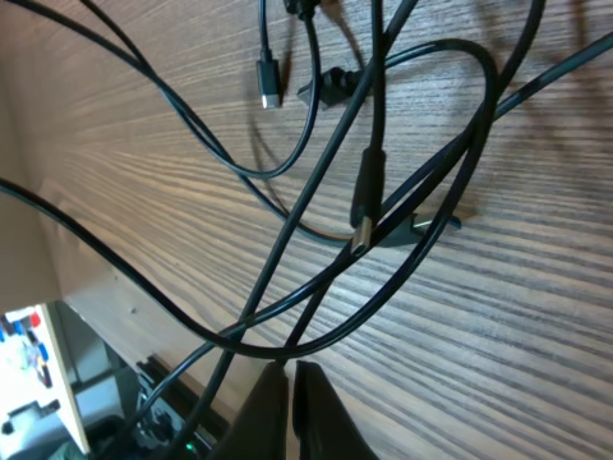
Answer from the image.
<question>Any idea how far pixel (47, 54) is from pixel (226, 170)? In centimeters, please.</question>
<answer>33.6</answer>
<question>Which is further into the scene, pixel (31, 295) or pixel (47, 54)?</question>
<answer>pixel (31, 295)</answer>
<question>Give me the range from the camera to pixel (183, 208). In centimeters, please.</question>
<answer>31.1</answer>
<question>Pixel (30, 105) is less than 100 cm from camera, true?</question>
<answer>Yes.</answer>
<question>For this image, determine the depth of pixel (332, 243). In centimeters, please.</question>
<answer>20.5</answer>
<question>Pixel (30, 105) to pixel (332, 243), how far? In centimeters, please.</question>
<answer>54.9</answer>
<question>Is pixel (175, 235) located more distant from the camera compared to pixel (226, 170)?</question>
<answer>Yes.</answer>
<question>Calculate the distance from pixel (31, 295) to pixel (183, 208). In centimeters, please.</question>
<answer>56.8</answer>
